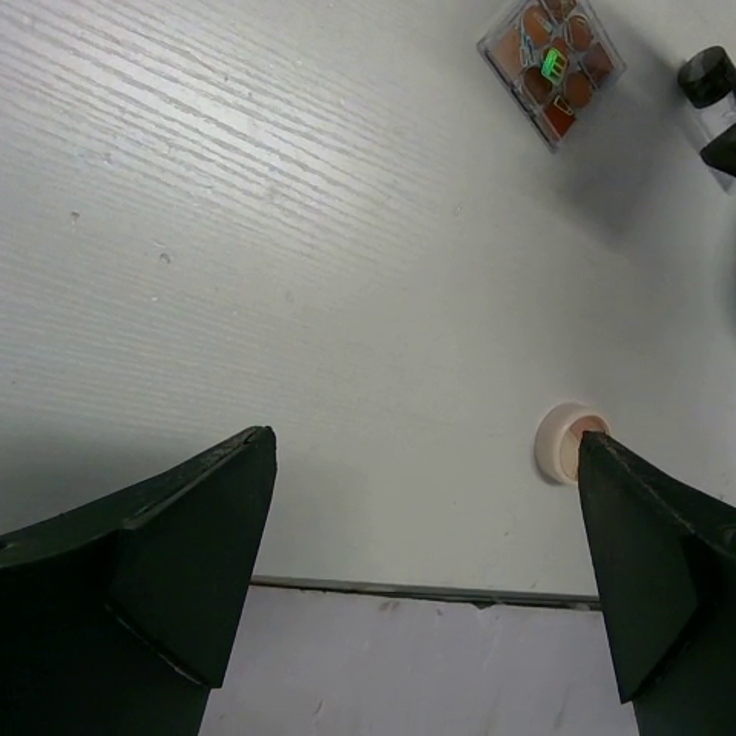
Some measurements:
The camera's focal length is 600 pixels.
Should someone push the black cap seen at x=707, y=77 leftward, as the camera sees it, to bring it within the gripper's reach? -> yes
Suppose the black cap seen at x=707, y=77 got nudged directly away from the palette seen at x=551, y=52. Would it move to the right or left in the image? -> right
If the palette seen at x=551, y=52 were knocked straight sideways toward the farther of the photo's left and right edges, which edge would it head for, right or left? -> left
